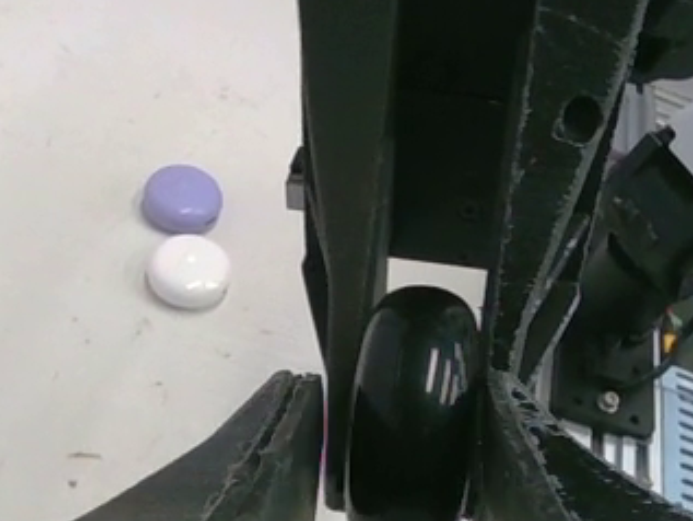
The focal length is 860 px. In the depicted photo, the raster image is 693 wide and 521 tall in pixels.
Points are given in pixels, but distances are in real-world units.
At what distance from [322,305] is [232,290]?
0.333m

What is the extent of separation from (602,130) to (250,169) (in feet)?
1.507

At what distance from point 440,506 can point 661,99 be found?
2.373 feet

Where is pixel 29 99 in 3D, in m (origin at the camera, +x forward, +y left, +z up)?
(0.599, 0.215, 0.109)

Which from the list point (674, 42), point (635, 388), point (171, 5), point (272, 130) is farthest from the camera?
point (171, 5)

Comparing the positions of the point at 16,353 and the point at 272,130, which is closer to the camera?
the point at 16,353

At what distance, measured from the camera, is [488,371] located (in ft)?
0.464

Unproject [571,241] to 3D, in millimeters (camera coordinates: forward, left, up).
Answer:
(190, -51, 4)

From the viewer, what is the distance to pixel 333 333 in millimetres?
166

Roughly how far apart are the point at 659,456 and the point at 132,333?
33.5 centimetres

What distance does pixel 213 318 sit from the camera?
51.8 cm

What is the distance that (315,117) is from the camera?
0.169 meters

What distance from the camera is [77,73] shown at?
62.7 cm

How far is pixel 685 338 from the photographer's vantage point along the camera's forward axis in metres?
0.572

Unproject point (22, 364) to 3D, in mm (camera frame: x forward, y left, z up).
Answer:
(470, 174, -56)

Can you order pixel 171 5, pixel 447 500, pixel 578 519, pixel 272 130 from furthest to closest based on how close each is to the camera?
pixel 171 5, pixel 272 130, pixel 447 500, pixel 578 519

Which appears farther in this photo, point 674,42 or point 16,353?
point 16,353

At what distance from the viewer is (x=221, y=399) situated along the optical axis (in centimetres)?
48.5

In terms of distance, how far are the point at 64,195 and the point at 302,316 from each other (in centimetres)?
16.9

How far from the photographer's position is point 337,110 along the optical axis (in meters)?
0.168

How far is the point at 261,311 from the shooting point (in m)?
0.530

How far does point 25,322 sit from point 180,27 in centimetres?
30.1

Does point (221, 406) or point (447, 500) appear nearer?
point (447, 500)
